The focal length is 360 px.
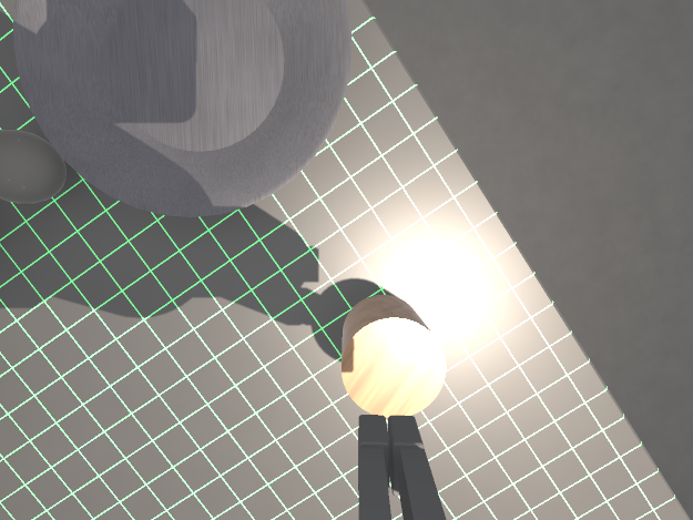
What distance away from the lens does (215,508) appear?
0.785 ft

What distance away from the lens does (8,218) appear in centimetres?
21.9

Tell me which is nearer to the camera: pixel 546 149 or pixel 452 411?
pixel 452 411

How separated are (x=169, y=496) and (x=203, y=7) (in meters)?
0.308

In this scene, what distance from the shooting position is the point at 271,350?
0.748ft

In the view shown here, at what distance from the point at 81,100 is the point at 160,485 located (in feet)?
0.807

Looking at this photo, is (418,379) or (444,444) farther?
(444,444)

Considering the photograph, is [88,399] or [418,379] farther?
[88,399]

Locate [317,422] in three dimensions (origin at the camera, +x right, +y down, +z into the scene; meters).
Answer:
(-0.019, 0.107, 0.233)

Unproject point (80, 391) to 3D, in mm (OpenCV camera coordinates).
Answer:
(-174, 86, 231)

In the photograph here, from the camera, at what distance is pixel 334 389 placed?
231 millimetres

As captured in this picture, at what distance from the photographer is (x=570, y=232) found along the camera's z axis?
3.357 ft

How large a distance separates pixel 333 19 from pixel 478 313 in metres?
0.189

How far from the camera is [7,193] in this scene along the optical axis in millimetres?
186

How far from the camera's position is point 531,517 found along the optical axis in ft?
0.786

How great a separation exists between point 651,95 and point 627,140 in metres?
0.131

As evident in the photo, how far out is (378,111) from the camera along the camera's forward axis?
0.213m
